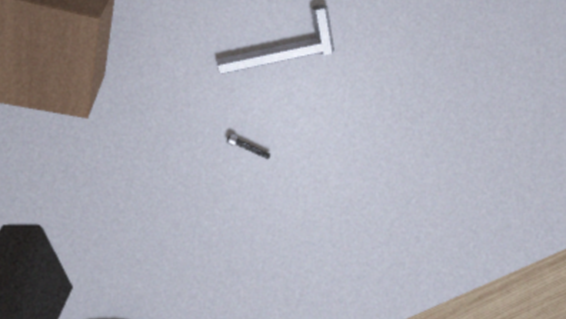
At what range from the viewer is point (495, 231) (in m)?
0.273

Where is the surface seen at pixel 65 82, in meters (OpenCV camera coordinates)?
(-0.064, -0.023, 0.169)

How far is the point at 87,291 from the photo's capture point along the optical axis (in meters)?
0.262

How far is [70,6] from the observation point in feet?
0.528

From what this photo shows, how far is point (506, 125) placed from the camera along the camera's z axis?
0.236 m

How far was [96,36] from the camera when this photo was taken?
0.163 meters

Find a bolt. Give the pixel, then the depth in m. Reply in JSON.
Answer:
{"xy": [246, 146], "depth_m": 0.224}

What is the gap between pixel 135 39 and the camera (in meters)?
0.199

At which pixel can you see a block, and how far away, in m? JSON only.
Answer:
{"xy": [35, 36], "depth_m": 0.161}

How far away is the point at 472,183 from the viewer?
25.3cm

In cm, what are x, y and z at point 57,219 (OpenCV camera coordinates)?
(-9.3, 2.5, 23.8)

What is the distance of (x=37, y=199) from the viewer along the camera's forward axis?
231 millimetres

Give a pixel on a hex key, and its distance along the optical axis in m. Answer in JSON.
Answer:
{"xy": [286, 50], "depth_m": 0.201}
